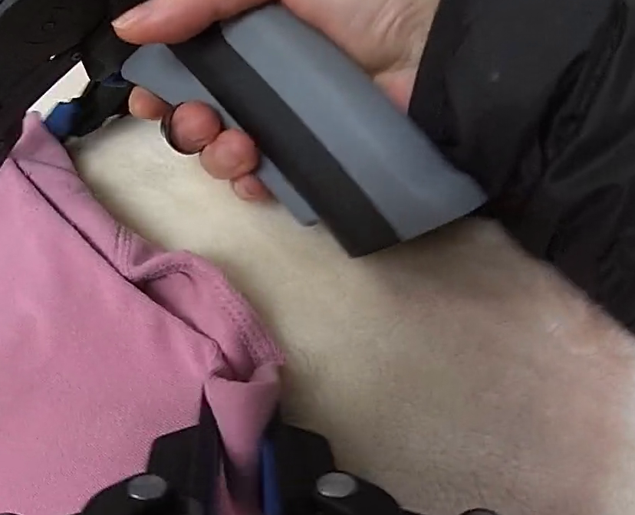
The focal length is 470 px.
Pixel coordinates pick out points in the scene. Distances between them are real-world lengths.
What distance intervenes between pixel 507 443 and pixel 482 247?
0.060 meters

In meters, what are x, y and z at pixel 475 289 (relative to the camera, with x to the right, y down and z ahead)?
(0.046, 0.009, 0.130)

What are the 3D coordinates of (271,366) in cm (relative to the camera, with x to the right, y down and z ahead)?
(-1.1, 2.7, 11.4)

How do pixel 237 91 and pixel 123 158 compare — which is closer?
pixel 237 91

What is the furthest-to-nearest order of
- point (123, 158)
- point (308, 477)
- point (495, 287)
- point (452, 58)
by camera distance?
point (123, 158) > point (495, 287) > point (452, 58) > point (308, 477)

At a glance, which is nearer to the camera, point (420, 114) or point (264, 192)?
point (420, 114)

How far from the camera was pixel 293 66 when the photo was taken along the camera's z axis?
0.120 meters

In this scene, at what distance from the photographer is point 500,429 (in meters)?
0.106

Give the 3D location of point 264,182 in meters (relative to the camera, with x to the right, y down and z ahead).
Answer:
(-0.015, -0.023, 0.140)

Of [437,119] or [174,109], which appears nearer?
[437,119]

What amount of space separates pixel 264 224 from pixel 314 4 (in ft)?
0.238

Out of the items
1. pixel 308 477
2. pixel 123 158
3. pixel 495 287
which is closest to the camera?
pixel 308 477

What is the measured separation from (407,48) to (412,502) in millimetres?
116

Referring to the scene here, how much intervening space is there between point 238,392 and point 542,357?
0.080m

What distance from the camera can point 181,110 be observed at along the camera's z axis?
0.441 feet

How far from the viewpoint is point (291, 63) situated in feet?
0.392

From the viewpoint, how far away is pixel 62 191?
0.163m

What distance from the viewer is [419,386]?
0.380ft

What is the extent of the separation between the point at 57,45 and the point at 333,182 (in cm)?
9.5

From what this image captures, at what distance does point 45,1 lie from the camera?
0.103m

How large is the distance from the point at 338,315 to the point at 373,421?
3.2 cm

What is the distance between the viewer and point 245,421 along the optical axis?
0.098 metres

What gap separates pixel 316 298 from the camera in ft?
0.443
